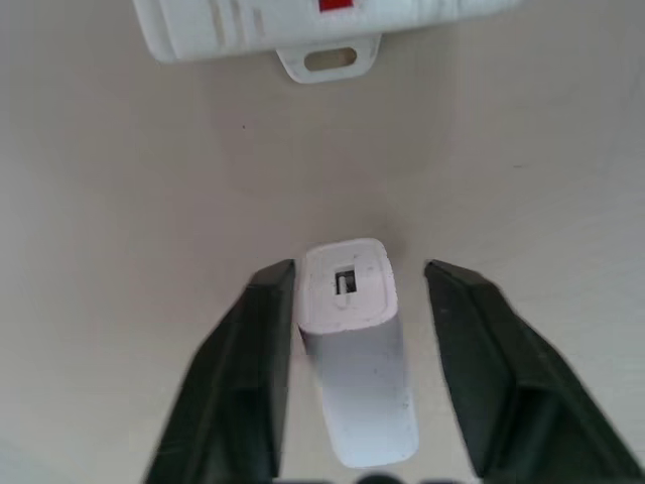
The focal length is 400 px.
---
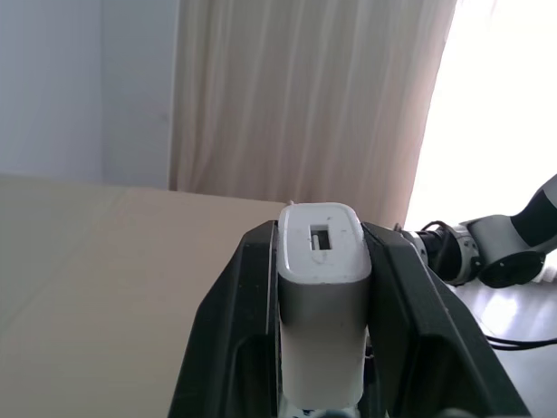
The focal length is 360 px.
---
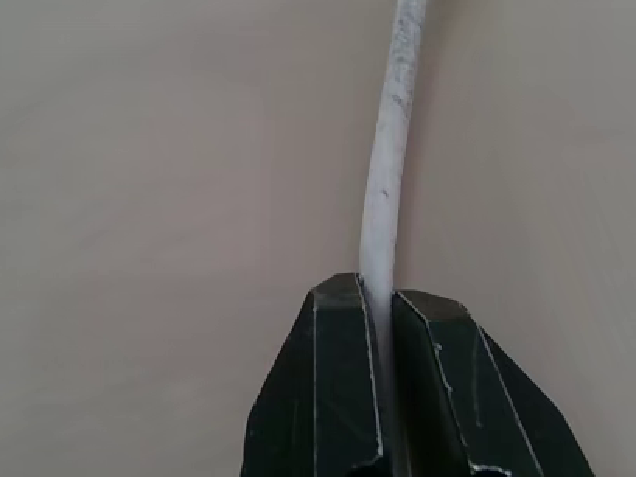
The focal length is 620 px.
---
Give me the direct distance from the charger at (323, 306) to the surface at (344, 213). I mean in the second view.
2.8 cm
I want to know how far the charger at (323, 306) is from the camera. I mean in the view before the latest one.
7.8 cm
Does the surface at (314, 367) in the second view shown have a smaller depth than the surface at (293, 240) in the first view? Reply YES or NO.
YES
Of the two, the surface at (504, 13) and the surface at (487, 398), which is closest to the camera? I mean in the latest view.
the surface at (487, 398)
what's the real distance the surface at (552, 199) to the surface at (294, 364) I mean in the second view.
32.6 cm
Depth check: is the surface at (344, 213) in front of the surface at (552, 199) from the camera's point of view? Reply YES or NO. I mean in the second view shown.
YES
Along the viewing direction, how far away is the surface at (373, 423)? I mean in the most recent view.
6.2 cm
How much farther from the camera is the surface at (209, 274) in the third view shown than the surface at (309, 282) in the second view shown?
5.4 cm
